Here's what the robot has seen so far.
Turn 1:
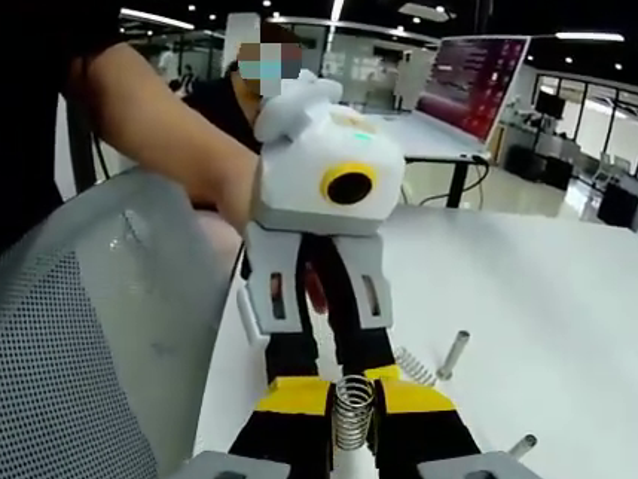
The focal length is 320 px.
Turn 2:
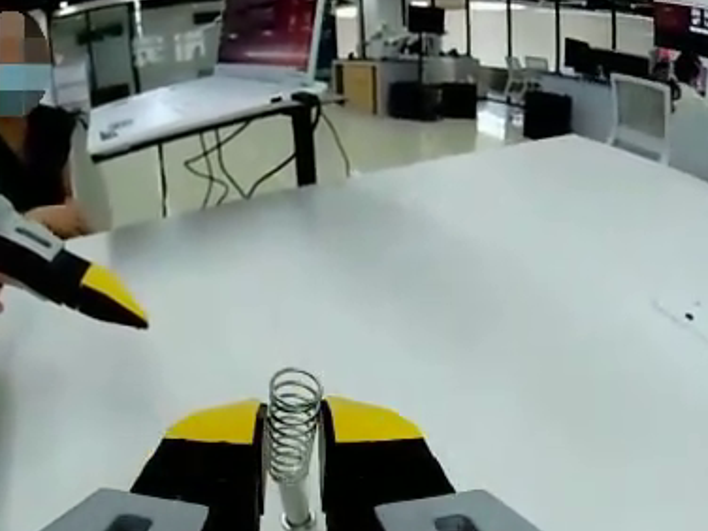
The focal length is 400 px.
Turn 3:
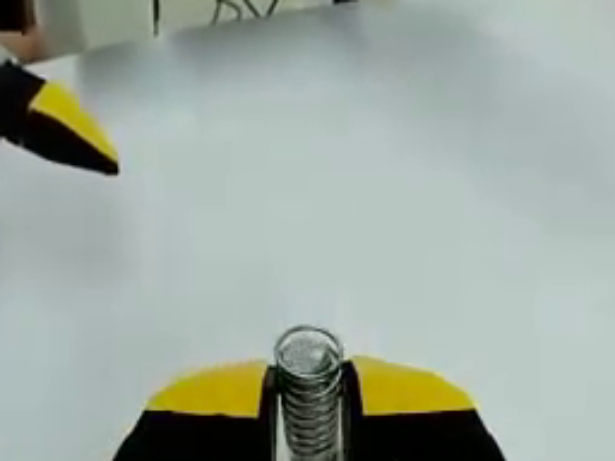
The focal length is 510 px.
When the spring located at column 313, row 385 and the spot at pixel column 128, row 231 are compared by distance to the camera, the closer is the spring located at column 313, row 385.
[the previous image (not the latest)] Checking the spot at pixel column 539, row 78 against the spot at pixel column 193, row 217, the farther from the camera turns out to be the spot at pixel column 539, row 78.
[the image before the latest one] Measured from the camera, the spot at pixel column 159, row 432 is 206 millimeters away.
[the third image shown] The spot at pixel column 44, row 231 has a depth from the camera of 244 millimeters.
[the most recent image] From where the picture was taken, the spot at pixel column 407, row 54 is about 401 millimeters away.
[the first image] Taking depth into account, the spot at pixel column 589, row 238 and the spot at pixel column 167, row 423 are 956 millimeters apart.
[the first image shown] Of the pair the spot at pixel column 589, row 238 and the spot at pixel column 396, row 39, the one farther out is the spot at pixel column 396, row 39.
